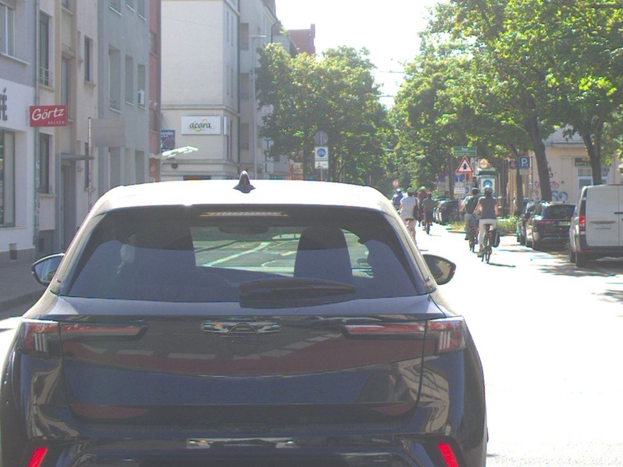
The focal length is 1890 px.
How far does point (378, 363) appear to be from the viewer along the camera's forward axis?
660 centimetres

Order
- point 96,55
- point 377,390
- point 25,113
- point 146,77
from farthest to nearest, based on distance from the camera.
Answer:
point 146,77 → point 96,55 → point 25,113 → point 377,390

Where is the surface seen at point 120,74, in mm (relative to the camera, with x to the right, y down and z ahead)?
(-5353, -4434, 53127)

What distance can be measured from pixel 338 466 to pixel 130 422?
2.34 feet

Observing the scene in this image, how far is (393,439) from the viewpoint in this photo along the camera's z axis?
6332mm

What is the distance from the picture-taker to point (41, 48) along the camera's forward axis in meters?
41.8

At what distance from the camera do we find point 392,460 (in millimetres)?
6380

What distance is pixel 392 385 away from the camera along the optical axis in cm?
637

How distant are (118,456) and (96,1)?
43.1 meters

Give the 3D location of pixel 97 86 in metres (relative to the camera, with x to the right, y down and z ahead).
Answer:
(-5.63, -3.86, 49.75)

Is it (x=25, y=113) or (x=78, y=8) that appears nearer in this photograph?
(x=25, y=113)

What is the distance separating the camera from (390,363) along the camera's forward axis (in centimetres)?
649

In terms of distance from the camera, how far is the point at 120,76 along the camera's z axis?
53116 millimetres

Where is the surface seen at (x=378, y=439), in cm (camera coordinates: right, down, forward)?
(23, 69, 636)

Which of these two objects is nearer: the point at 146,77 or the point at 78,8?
the point at 78,8

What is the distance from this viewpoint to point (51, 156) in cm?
4248

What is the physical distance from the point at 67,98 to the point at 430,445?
3955 centimetres

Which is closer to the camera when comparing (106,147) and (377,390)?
(377,390)

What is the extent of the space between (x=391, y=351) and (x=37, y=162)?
36.0 m

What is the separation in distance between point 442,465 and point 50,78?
36917 millimetres

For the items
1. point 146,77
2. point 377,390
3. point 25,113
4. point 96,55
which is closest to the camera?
point 377,390

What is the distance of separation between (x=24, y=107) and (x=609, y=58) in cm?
1236

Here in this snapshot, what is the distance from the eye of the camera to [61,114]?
41763mm
